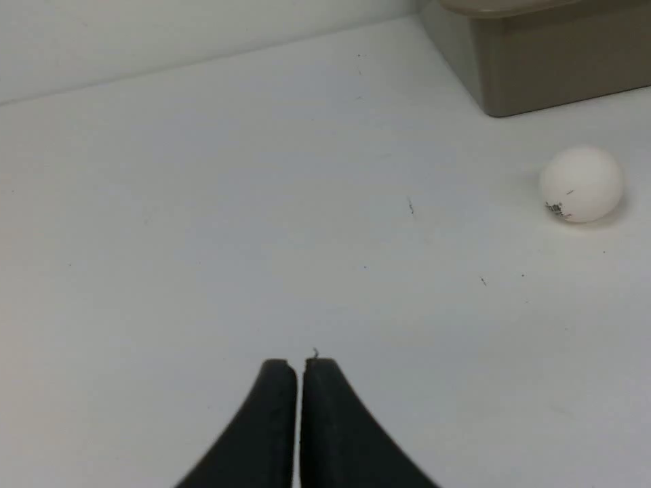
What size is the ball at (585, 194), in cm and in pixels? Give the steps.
Physical size ≈ 3.9 cm
Opposite edges: (568, 149), (595, 220)
Size in pixels = √((595 - 568)² + (220 - 149)²) = 76 px
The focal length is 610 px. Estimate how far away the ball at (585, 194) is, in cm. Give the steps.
Depth = focal length · physical size / size in pixels = 610 · 3.9 / 76 = 31.3 cm
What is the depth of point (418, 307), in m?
0.300
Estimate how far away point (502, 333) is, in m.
0.280
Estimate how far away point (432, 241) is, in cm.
33.1
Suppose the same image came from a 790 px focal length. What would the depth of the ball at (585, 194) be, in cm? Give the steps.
Depth = focal length · physical size / size in pixels = 790 · 3.9 / 76 = 40.5 cm
